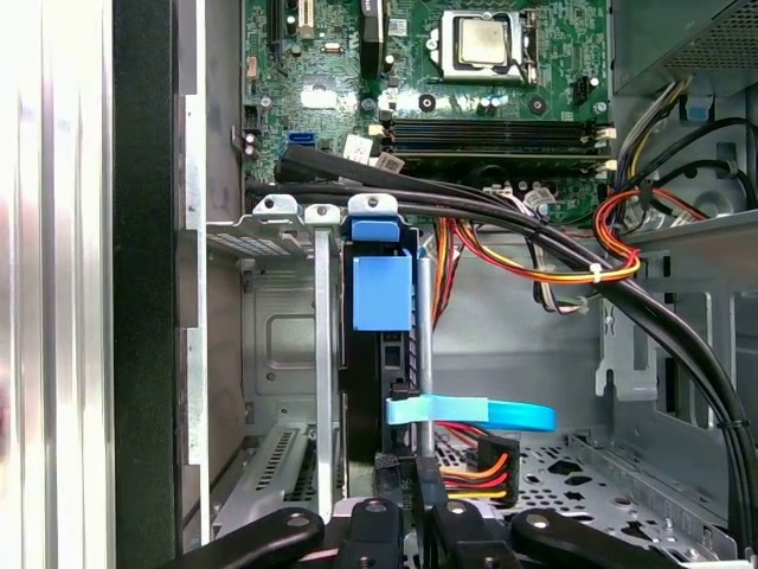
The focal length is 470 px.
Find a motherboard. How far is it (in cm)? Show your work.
Location: (480, 94)
Endpoints: (245, 110), (608, 110)
Size in pixels = 608 - 245 = 363 px
Real size ~ 23.9 cm
Depth = focal length * real size / size in pixels = 470 * 23.9 / 363 = 30.9 cm
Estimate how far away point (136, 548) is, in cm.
14.3
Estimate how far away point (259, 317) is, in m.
0.312
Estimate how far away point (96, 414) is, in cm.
31.1
